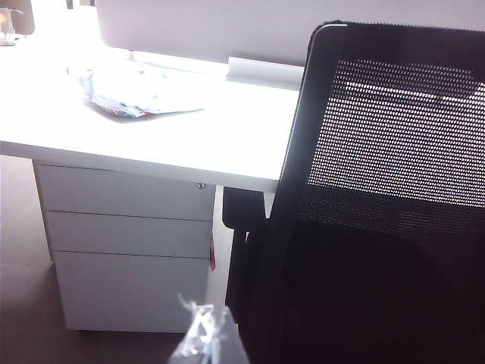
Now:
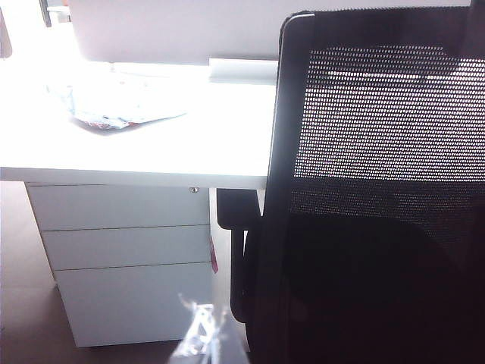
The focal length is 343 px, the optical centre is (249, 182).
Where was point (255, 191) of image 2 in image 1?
[261, 193]
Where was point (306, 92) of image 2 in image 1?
[328, 101]
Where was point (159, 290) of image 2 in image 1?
[155, 282]
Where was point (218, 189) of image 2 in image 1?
[225, 188]
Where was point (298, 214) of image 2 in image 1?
[305, 221]
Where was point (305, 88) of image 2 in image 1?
[328, 97]
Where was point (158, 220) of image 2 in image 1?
[161, 211]
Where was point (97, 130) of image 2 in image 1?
[113, 116]
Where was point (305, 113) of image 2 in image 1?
[324, 121]
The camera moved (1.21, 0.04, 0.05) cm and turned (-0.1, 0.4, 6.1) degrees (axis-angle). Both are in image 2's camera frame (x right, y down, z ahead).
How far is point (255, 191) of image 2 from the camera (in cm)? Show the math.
In image 1: (261, 193)
Lens distortion: small
Corrected for the turn = (261, 193) rotated by (0.1, -0.4, -6.1) degrees = (260, 191)
Disparity in x = 260 − 255 = 5 px, too small to triangulate
Estimated depth ≈ 64.5 cm
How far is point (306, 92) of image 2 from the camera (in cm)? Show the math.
In image 1: (328, 101)
Lens distortion: small
Corrected for the turn = (328, 101) rotated by (0.1, -0.4, -6.1) degrees = (316, 93)
Disparity in x = 316 − 306 = 10 px
Pixels from centre = 316 − 249 = 67 px
Depth = (focal length × move right − pixels from centre × move ahead) / disparity = (343 × 1.21 − 67 × 0.05) / 10 = (415.03 − 3.35) / 10 = 411.68 / 10 = 41.2 cm
